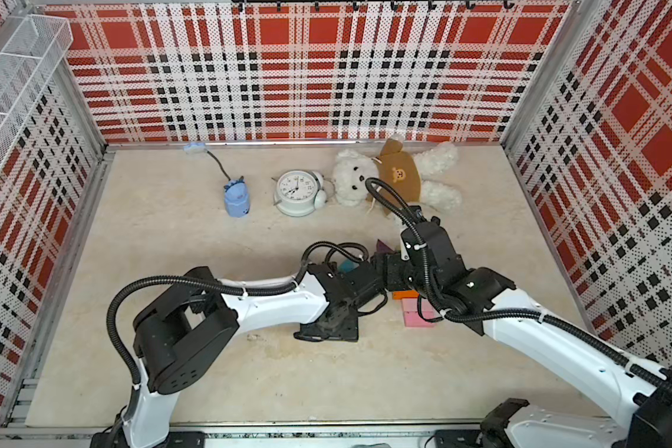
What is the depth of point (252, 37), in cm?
102.2
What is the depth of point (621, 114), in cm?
86.5
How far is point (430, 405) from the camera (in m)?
0.809
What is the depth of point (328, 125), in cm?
126.5
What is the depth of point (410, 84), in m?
1.153
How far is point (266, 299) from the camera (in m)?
0.545
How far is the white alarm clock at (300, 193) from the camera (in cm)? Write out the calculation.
Real size: about 13.0 cm
Opposite edges: (274, 193), (326, 193)
Size in pixels = 326 - 274 = 52 px
Focal length: about 430 px
Distance = focal length * real size / size in pixels = 430 * 13.0 / 52 = 107.5 cm
